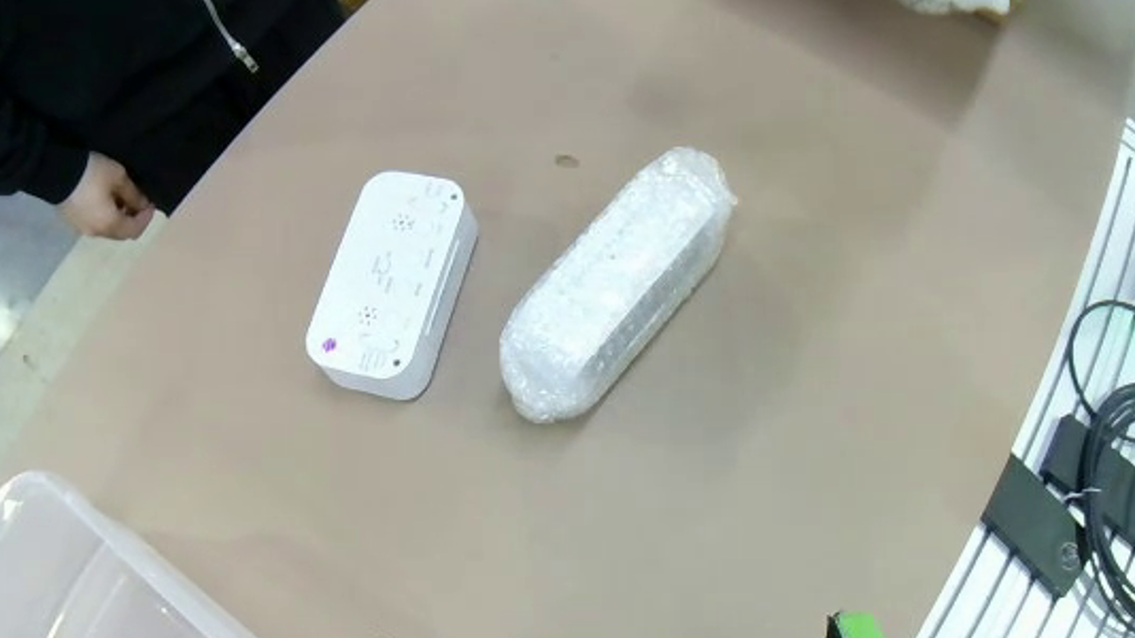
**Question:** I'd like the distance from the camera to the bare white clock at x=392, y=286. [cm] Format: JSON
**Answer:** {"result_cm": 44.5}

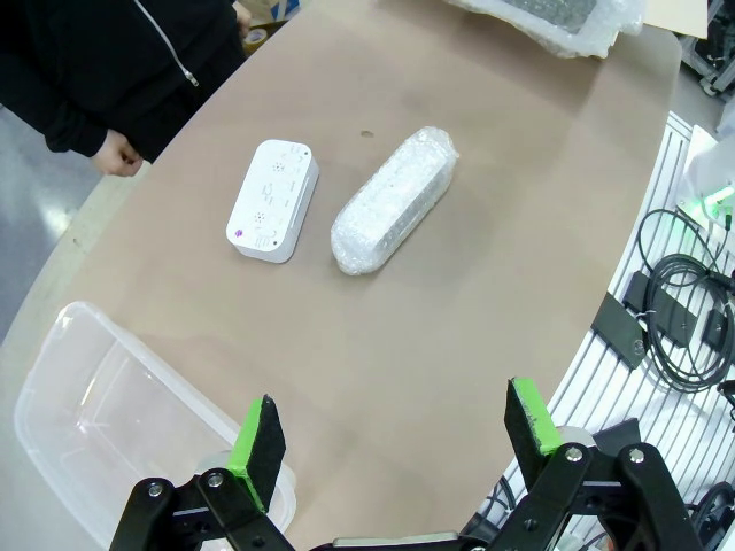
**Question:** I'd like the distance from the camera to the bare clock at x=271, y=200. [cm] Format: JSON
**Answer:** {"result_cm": 44.5}

